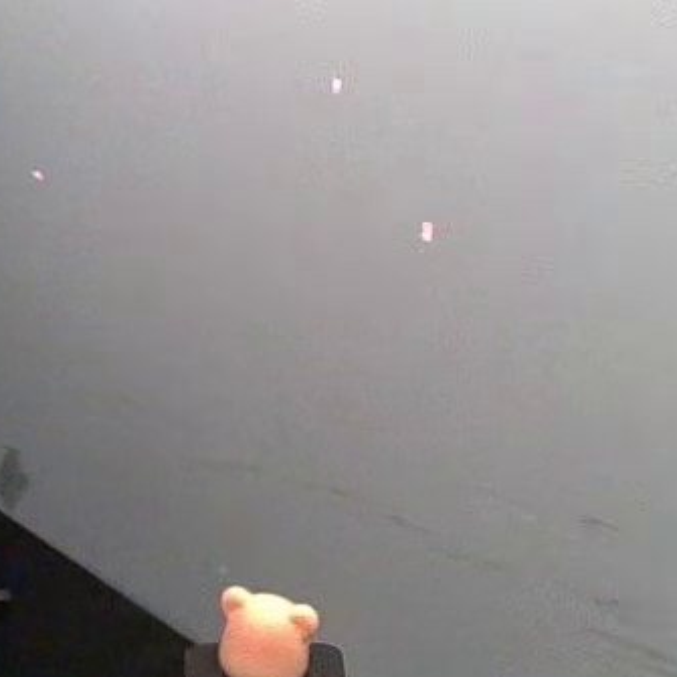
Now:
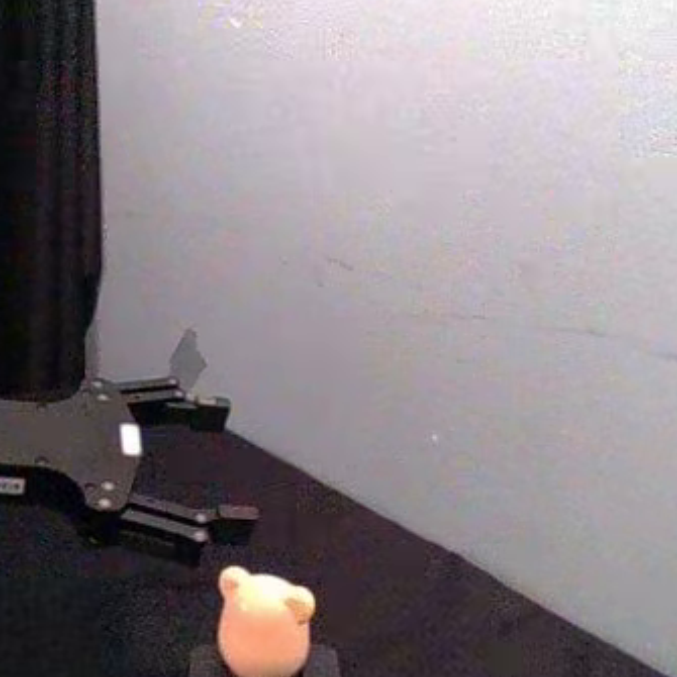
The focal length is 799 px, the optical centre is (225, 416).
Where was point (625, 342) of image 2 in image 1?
[358, 502]
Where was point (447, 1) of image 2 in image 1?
[207, 193]
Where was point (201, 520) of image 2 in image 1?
out of view
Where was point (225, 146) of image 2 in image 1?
[32, 284]
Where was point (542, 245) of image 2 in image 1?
[292, 413]
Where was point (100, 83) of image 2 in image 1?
out of view
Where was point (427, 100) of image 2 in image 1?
[196, 274]
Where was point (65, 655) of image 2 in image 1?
out of view
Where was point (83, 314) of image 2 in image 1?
out of view
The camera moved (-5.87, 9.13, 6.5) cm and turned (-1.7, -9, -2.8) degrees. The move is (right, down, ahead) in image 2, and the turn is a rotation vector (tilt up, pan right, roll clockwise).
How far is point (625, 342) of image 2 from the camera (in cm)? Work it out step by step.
In image 1: (358, 502)
Lens distortion: small
With the camera's turn undone = (358, 502) rotated by (1.7, 9, 2.8) degrees = (487, 491)
Shift in y = 491 - 342 = 149 px
Pixels from centre = 491 - 416 = 75 px
Depth = (focal length * move down - pixels from centre * move ahead) / shift = (799 * 9.13 - 75 * 6.5) / 149 = (7294.87 - 487.5) / 149 = 6807.37 / 149 = 45.7 cm
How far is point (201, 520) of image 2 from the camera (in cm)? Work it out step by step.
In image 1: out of view, so can't triangulate
Depth ≈ 33.9 cm
